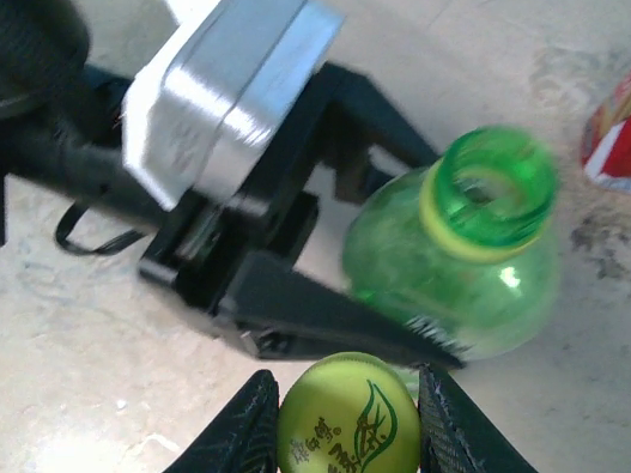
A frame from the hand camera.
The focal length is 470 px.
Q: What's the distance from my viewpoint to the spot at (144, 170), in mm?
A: approx. 120 millimeters
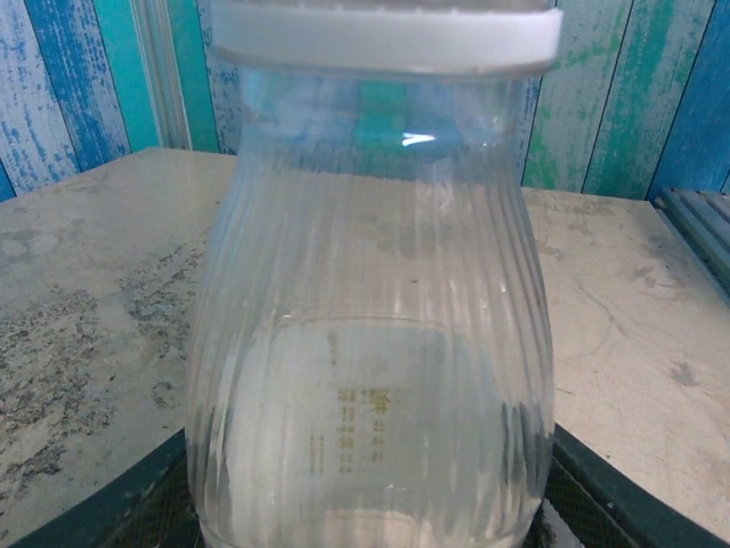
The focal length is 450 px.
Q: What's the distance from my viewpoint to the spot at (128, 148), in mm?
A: approx. 668 millimeters
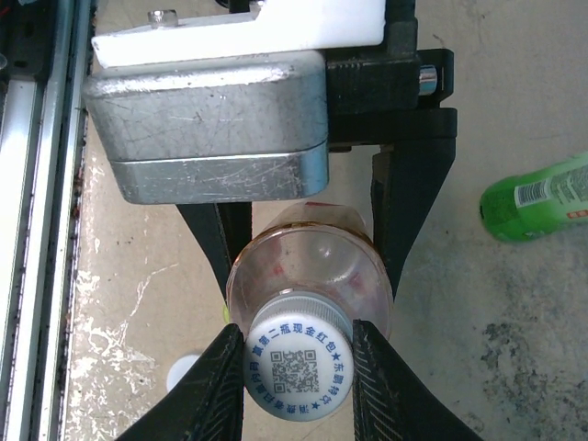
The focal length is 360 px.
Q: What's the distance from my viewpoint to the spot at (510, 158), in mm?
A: approx. 407 millimeters
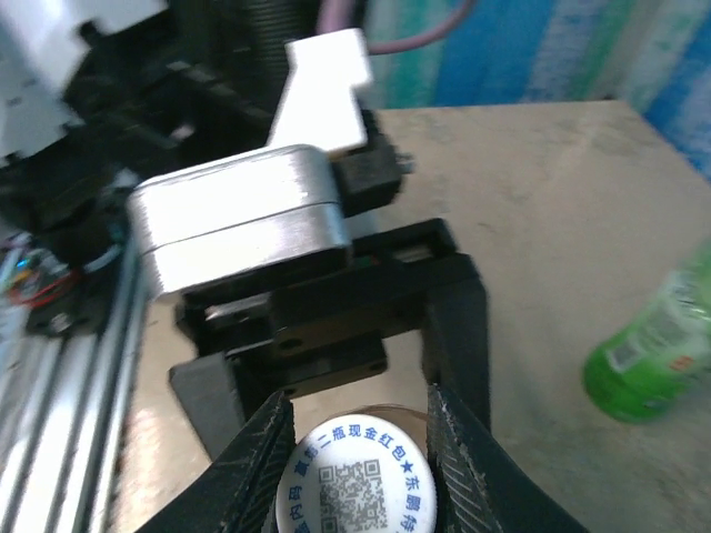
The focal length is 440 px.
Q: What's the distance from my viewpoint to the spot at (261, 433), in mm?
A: approx. 75 millimeters
